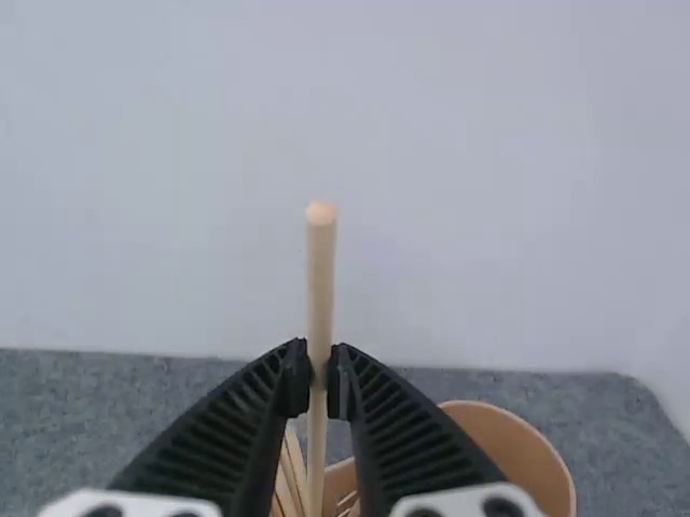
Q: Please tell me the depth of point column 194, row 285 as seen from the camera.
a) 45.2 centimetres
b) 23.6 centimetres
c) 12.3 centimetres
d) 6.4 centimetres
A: a) 45.2 centimetres
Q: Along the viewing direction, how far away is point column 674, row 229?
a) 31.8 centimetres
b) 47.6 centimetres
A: b) 47.6 centimetres
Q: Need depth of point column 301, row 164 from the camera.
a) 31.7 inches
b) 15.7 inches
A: b) 15.7 inches
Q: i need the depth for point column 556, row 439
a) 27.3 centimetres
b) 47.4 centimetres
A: b) 47.4 centimetres
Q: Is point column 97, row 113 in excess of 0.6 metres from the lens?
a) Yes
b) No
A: b) No
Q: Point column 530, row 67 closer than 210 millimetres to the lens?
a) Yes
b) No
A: b) No
